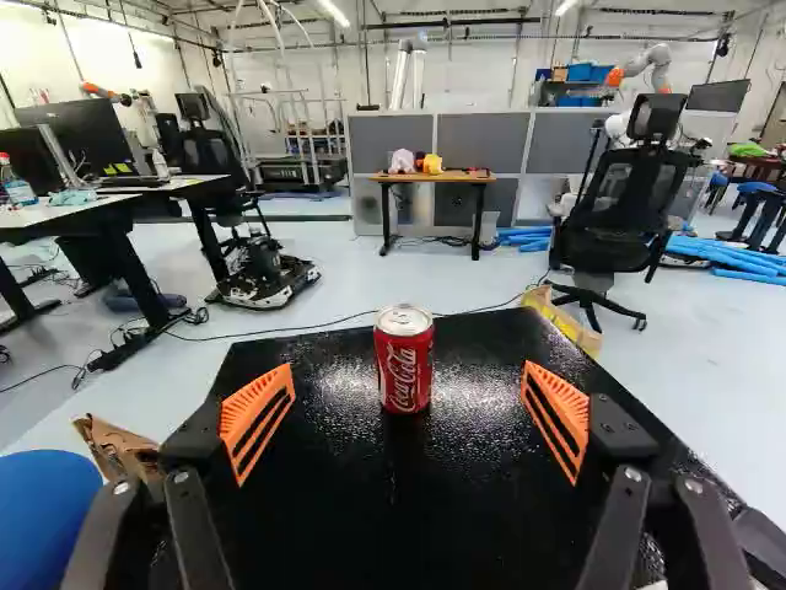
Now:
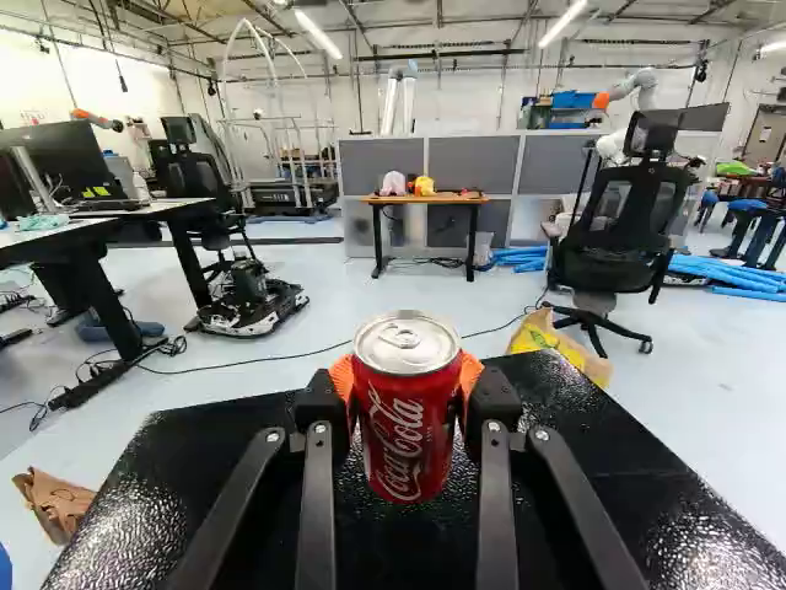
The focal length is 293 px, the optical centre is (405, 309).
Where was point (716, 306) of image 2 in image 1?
[715, 287]
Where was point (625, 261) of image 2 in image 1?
[624, 241]
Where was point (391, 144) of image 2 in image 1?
[400, 121]
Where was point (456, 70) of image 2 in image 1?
[468, 39]
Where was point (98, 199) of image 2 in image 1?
[119, 176]
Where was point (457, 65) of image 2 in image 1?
[469, 34]
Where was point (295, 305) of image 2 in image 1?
[307, 280]
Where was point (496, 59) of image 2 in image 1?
[510, 28]
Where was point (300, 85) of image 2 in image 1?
[306, 55]
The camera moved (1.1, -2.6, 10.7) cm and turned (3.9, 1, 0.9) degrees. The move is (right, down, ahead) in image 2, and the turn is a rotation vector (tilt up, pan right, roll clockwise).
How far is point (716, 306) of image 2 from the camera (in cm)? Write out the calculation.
Match in image 1: (715, 287)
Lens distortion: too large to triangulate
Depth ≈ 212.2 cm
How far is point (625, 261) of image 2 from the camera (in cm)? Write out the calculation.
Match in image 1: (624, 241)
Lens distortion: small
Without the rotation = (624, 241) rotated by (-3.9, -1, -0.9) degrees = (612, 259)
Shift in x = 612 - 625 = -13 px
Pixels from centre = 612 - 405 = 207 px
Depth = (focal length · move right - pixels from centre · move ahead) / shift = (293 · 1.1 - 207 · 10.7) / (-13) = (322.3 - 2214.9) / (-13) = -1892.6 / (-13) = 145.6 cm
